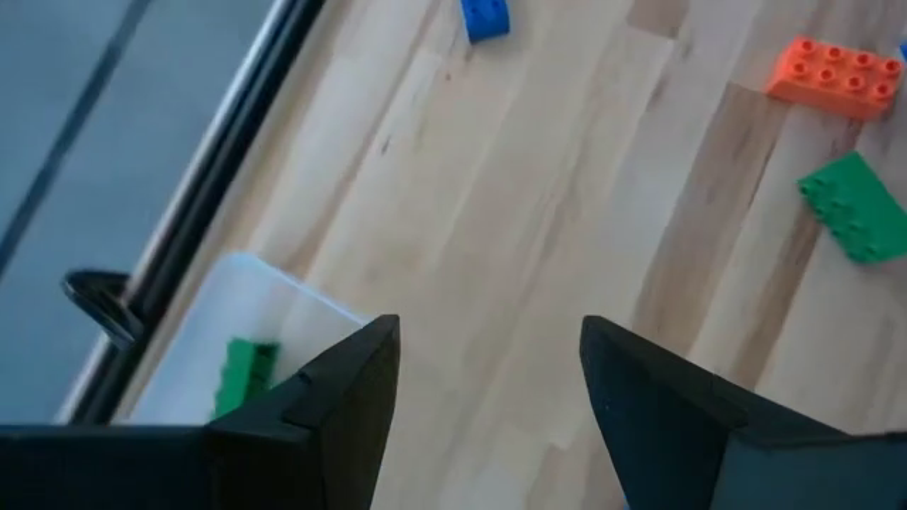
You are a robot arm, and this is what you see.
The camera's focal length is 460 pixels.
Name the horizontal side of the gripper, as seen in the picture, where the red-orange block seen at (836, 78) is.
right
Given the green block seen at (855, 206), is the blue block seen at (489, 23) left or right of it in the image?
left
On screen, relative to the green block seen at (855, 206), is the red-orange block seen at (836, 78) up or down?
up
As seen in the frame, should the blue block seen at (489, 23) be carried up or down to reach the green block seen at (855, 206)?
down
